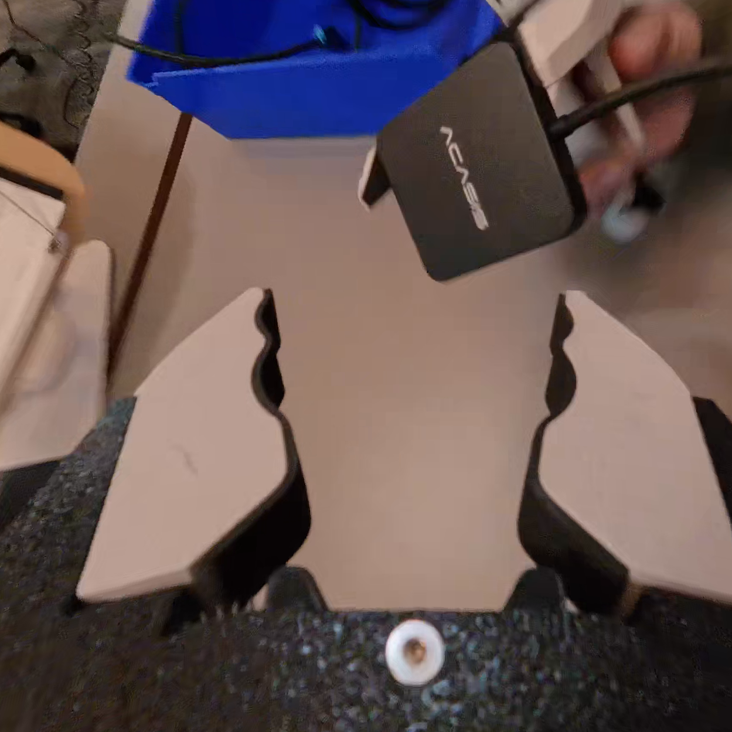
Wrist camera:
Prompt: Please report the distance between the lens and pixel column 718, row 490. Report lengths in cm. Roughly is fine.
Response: That's 7 centimeters.

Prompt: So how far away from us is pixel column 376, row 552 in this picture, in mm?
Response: 341 millimeters from the camera.

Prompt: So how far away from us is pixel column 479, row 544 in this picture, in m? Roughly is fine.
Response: 0.31 meters or so.

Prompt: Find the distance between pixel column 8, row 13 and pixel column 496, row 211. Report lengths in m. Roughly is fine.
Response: About 3.27 meters apart.

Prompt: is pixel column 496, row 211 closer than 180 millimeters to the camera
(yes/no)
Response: Yes

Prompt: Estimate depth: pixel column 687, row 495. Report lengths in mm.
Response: 67 millimeters from the camera.

